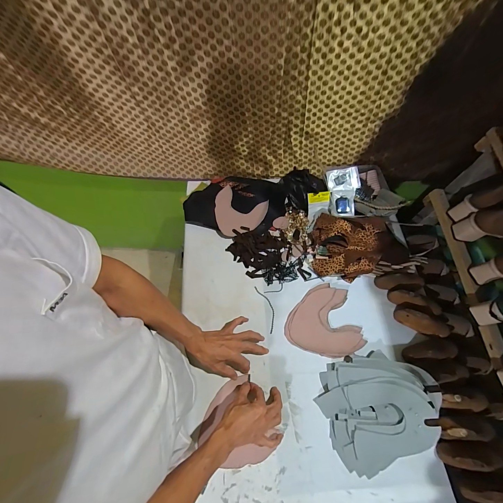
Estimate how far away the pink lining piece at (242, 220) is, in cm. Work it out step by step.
Edge pixels: (214, 208), (268, 208)
Physical size ≈ 16.8 cm
Size in pixels = 268 − 214 = 54 px
Focal length ≈ 250 px
Depth = focal length × physical size ÷ size in pixels = 250 × 16.8 ÷ 54 = 77.8 cm
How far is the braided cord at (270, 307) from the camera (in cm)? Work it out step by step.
Edge pixels: (255, 286), (272, 334)
Physical size ≈ 13.6 cm
Size in pixels = √((272 − 255)² + (334 − 286)²) = 51 px
Depth = focal length × physical size ÷ size in pixels = 250 × 13.6 ÷ 51 = 66.7 cm
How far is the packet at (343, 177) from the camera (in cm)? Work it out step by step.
Edge pixels: (325, 178), (359, 178)
Physical size ≈ 11.0 cm
Size in pixels = 359 − 325 = 34 px
Depth = focal length × physical size ÷ size in pixels = 250 × 11.0 ÷ 34 = 80.9 cm
